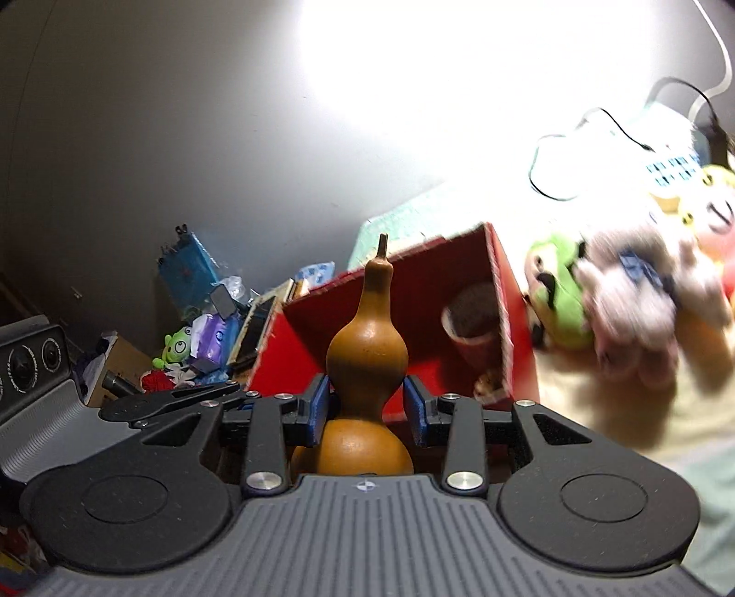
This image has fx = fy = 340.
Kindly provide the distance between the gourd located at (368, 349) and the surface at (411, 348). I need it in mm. About 320mm, straight-line.
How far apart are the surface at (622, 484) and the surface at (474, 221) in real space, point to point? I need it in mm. Looks like 567mm.
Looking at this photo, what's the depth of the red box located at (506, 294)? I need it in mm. It's roughly 263mm from the lens.
